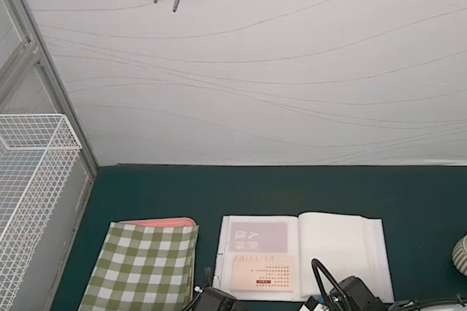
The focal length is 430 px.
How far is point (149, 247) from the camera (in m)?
1.061
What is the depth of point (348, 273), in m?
1.003
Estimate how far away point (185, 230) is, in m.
1.084
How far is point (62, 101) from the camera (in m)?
1.053
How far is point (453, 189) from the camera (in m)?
1.208
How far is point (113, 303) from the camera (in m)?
0.961
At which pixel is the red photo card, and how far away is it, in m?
(245, 237), 1.066 m
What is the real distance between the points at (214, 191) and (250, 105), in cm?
25.6
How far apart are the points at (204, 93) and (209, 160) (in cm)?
22.2
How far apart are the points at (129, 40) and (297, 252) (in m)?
0.619
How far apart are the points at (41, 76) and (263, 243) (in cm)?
64.5
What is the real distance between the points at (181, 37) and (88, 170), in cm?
50.5
